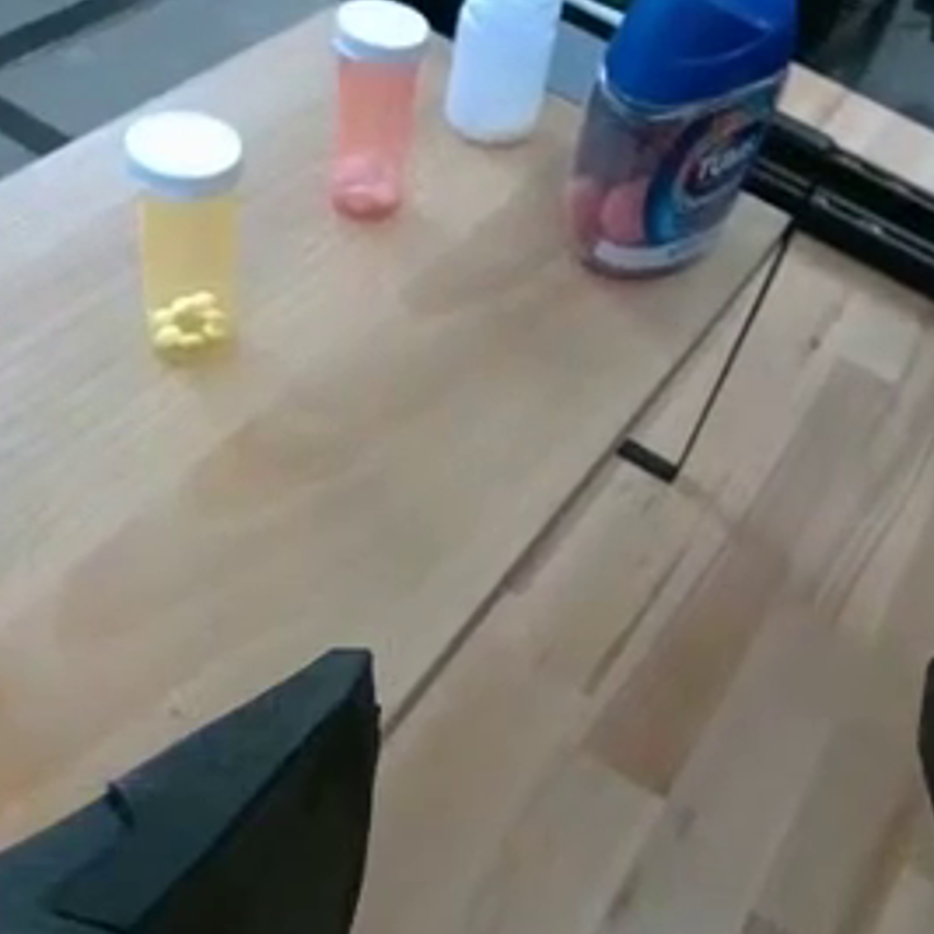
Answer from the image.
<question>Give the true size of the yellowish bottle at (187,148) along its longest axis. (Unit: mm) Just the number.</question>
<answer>66</answer>
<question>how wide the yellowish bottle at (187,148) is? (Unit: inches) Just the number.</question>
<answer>0.9</answer>
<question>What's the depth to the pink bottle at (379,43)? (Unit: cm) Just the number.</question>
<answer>32.2</answer>
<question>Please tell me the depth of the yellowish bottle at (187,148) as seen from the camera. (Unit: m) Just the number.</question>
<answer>0.270</answer>
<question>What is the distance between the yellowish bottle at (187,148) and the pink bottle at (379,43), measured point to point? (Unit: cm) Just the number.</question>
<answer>7.9</answer>
